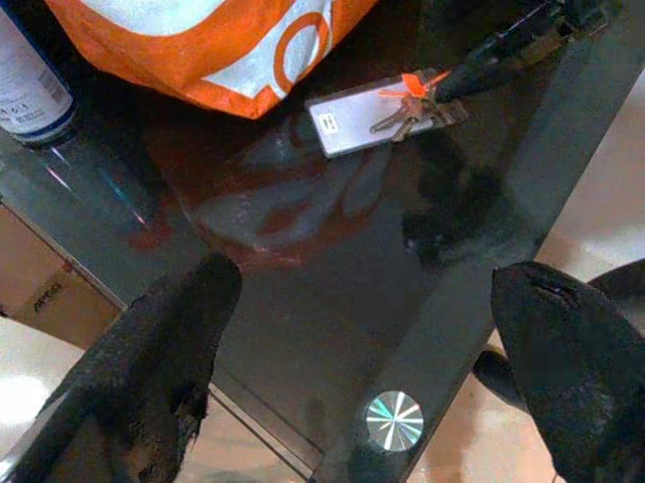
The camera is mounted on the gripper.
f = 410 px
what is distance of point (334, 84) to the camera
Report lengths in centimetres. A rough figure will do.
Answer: 32 centimetres
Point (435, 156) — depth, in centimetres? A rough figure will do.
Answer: 28 centimetres
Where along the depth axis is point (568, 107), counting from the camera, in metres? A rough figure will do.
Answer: 0.28 metres
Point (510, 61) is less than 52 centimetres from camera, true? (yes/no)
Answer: yes
